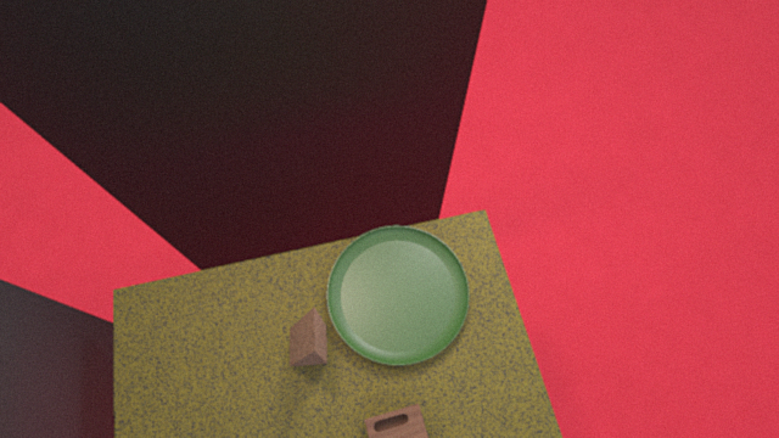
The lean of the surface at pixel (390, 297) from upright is 90°.
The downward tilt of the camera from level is 67°.
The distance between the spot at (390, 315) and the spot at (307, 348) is 6 inches.
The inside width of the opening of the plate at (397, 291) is 9 inches.
